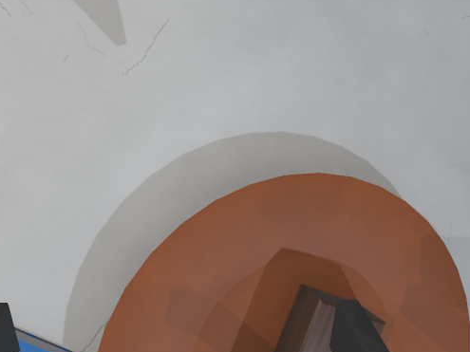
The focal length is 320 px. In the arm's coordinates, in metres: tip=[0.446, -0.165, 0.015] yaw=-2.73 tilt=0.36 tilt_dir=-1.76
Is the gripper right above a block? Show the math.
Block: at (308, 350)
Going straight down, the gripper lands at: (162, 257)
Gap right in the picture ≈ 0.068 m
Gap up in the picture ≈ -0.047 m
Picture right, in the arm's axes = (cos(yaw), sin(yaw)) = (cos(-2.73), sin(-2.73)) = (-0.916, -0.400)
Picture up, in the arm's axes = (-sin(yaw), cos(yaw)) = (0.400, -0.916)
Move = gap right · picture right + gap up · picture up = 0.068 · (-0.916, -0.400) + (-0.047) · (0.400, -0.916) = (-0.081, 0.016) m
Goal = tip + move = (0.446, -0.165) + (-0.081, 0.016) = (0.365, -0.149) m
Length of the move = √((-0.081)² + 0.016²) = 0.083 m
Lined up (within 0.02 m)? 0.083 ≥ 0.02, so no
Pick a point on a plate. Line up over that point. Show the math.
Plate: at (253, 278)
Going straight down, the gripper lands at: (162, 257)
Gap right in the picture ≈ 0.048 m
Gap up in the picture ≈ -0.018 m
Picture right, in the arm's axes = (cos(yaw), sin(yaw)) = (cos(-2.73), sin(-2.73)) = (-0.916, -0.400)
Picture up, in the arm's axes = (-sin(yaw), cos(yaw)) = (0.400, -0.916)
Move = gap right · picture right + gap up · picture up = 0.048 · (-0.916, -0.400) + (-0.018) · (0.400, -0.916) = (-0.051, -0.003) m
Goal = tip + move = (0.446, -0.165) + (-0.051, -0.003) = (0.395, -0.168) m
Length of the move = √((-0.051)² + (-0.003)²) = 0.051 m
Already lined up (within 0.02 m)? 0.051 ≥ 0.02, so no
